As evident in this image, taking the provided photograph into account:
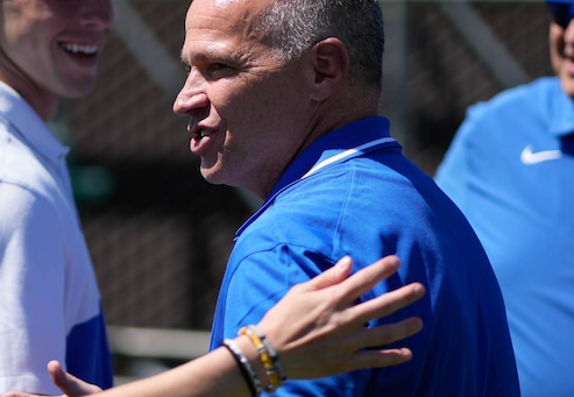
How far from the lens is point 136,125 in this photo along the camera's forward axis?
46.7ft

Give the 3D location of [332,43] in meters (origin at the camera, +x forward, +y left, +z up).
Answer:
(4.13, -0.08, 0.29)

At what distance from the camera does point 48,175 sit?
5277 millimetres

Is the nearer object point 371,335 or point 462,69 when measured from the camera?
point 371,335

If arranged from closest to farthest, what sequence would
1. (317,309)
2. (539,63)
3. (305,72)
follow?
(317,309), (305,72), (539,63)

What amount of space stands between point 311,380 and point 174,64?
10.1 m

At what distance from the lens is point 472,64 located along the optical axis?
506 inches

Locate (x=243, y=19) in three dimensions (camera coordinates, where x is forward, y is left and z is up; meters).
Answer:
(4.16, 0.08, 0.34)

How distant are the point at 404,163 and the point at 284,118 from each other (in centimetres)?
26

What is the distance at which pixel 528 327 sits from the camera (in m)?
6.85

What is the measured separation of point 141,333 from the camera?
1298 cm

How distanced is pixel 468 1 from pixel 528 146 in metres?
4.96

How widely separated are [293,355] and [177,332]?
9403mm

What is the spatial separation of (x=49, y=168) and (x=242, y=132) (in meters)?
1.46

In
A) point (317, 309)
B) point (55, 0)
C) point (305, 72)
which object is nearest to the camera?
point (317, 309)

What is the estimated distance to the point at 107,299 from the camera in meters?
14.2

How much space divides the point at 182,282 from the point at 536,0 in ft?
11.9

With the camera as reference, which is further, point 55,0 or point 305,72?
point 55,0

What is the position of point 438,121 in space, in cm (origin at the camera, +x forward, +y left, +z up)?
(1275, -87, 44)

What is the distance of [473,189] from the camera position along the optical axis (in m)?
7.50

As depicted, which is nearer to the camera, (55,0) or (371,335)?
(371,335)

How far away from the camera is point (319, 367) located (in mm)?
3489

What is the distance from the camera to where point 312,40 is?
4114 millimetres
